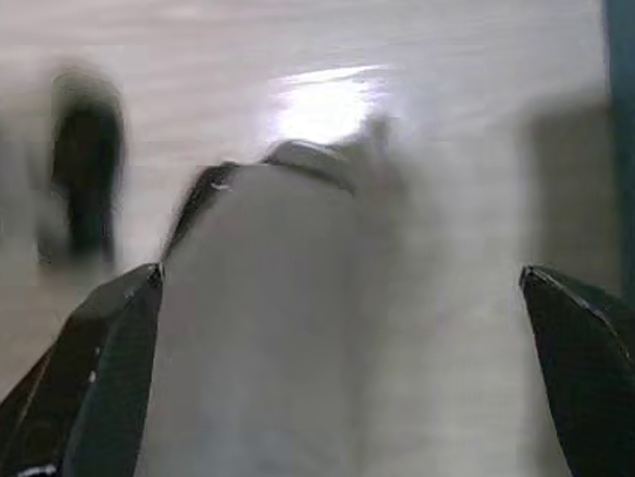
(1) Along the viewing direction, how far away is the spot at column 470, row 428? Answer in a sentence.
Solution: The spot at column 470, row 428 sits 0.634 m from the camera.
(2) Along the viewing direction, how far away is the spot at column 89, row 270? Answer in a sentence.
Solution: The spot at column 89, row 270 sits 0.612 m from the camera.
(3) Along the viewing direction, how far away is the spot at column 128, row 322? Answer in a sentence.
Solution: The spot at column 128, row 322 sits 0.088 m from the camera.
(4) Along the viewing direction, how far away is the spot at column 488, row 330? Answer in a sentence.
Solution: The spot at column 488, row 330 sits 0.617 m from the camera.
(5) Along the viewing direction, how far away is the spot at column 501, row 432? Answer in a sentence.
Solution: The spot at column 501, row 432 sits 0.629 m from the camera.
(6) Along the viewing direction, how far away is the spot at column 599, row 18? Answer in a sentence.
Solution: The spot at column 599, row 18 sits 0.580 m from the camera.
